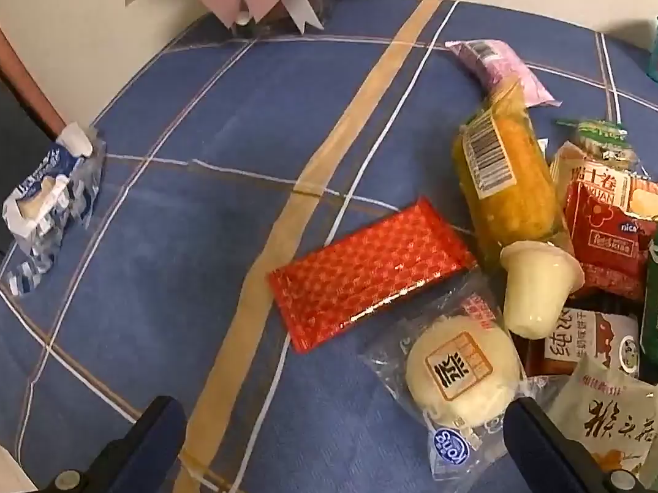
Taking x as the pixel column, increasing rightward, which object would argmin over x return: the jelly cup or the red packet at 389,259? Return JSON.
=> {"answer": "the red packet"}
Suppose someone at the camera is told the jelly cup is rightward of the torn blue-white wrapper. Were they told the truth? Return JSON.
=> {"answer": "yes"}
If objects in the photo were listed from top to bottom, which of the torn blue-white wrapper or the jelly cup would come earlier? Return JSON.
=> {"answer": "the torn blue-white wrapper"}
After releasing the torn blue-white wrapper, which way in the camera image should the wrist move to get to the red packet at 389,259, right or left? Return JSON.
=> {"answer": "right"}
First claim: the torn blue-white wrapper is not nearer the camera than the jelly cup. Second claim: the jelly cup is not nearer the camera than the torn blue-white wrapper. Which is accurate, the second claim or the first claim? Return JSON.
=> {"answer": "the first claim"}
